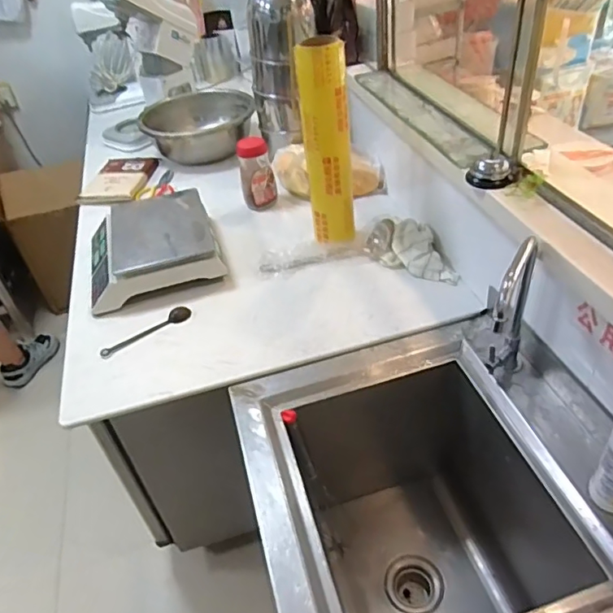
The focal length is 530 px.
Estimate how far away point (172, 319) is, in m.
1.163
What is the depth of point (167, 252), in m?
1.315
